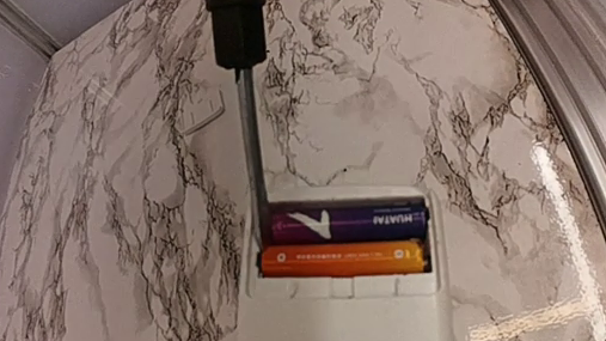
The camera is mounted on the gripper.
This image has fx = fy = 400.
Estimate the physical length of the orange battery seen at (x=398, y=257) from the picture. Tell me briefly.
It's about 0.042 meters long.
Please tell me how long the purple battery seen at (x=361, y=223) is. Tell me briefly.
Maybe 0.042 meters.
